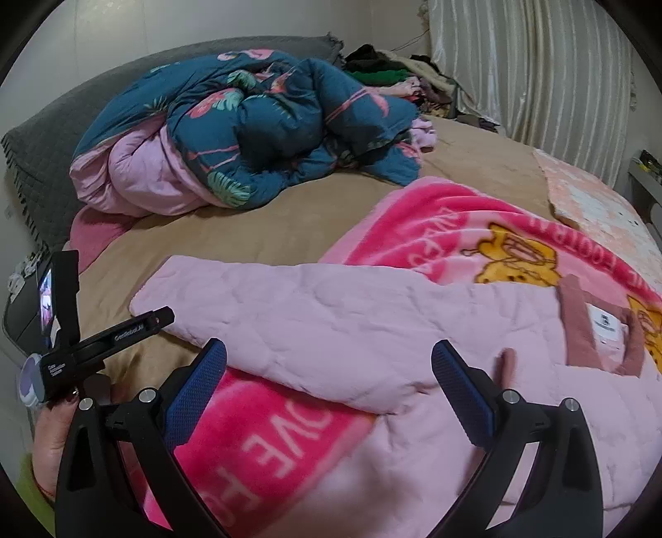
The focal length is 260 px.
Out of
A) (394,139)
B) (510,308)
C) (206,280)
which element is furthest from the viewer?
(394,139)

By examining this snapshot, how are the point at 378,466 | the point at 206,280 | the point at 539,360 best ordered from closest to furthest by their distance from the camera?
the point at 378,466
the point at 539,360
the point at 206,280

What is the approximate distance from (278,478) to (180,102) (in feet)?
2.479

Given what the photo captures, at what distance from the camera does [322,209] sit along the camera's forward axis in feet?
1.727

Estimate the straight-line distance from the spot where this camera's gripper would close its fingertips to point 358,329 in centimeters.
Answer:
12.7

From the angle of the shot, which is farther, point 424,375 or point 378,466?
point 424,375

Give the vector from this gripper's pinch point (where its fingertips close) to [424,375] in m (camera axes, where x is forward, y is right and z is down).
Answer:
(0.077, 0.085, 0.058)

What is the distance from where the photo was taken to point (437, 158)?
724mm

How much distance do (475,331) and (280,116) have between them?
0.583 metres

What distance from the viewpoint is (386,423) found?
7.67 inches

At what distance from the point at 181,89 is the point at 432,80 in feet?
6.190

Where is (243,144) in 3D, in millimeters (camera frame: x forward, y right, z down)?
(527, -207, -305)

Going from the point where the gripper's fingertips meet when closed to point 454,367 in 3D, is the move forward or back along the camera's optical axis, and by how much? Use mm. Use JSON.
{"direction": "back", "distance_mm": 43}

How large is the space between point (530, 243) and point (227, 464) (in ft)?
1.909

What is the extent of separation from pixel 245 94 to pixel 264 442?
30.68 inches

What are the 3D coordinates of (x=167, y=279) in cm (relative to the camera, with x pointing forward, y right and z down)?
(36.8, -27.4, 1.3)

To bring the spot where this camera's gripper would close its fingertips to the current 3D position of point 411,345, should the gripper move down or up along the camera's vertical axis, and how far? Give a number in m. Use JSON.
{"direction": "down", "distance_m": 0.035}

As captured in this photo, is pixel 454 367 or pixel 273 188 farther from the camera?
pixel 273 188

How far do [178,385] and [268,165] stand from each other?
63.2 cm

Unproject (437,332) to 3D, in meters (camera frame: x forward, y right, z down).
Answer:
(0.244, 0.113, 0.064)

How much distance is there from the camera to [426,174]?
2.060 feet

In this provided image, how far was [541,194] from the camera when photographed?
1.814 ft

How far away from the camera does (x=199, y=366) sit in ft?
0.285

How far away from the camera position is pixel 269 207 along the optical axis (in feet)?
1.815

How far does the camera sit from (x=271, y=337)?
0.809 feet

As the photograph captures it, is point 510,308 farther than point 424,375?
Yes

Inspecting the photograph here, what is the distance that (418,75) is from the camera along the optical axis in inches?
56.74
